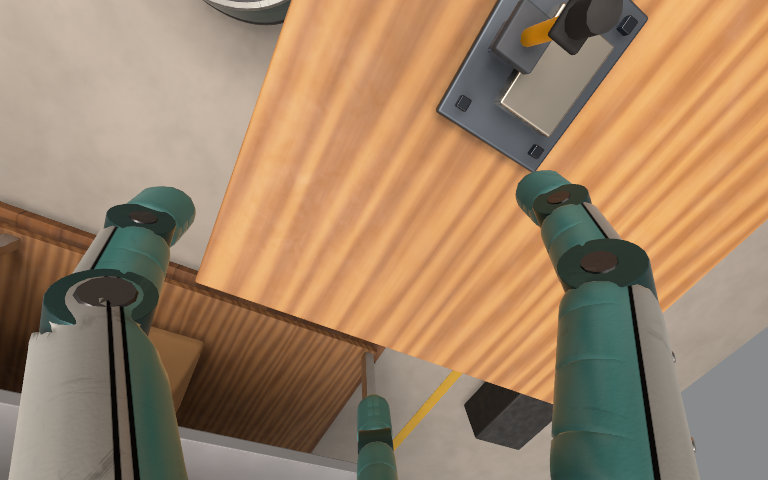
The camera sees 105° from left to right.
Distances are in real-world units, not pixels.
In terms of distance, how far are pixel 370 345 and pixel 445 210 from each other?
4.184ft

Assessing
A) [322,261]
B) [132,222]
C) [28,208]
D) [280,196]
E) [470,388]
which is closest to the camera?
[132,222]

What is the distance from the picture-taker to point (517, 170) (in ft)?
1.48

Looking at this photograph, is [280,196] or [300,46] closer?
[300,46]

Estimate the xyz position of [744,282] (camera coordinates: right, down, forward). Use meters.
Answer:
(2.037, 0.240, 1.677)

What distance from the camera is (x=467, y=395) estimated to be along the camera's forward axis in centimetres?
189.6

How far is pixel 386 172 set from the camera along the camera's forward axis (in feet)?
1.43

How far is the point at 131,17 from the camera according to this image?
3.063ft

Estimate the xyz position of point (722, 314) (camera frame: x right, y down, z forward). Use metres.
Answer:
(2.027, 0.446, 1.777)

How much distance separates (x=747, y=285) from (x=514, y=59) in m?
2.40

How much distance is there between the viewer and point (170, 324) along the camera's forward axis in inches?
53.24

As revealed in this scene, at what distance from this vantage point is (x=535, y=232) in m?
0.50

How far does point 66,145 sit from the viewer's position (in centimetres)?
107.4

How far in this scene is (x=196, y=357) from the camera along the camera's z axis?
1332 millimetres

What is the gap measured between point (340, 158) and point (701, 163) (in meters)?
0.57

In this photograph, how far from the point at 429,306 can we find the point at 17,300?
1.75 m

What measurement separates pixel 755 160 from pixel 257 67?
1.26m

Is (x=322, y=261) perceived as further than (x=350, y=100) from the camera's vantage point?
Yes

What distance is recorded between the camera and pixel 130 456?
0.144 feet

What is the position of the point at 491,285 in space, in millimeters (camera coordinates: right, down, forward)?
(197, 83, 545)

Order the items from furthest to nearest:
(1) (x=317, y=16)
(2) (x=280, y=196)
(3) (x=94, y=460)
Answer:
1. (2) (x=280, y=196)
2. (1) (x=317, y=16)
3. (3) (x=94, y=460)

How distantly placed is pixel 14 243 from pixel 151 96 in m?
0.77

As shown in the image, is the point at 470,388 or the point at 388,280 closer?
the point at 388,280
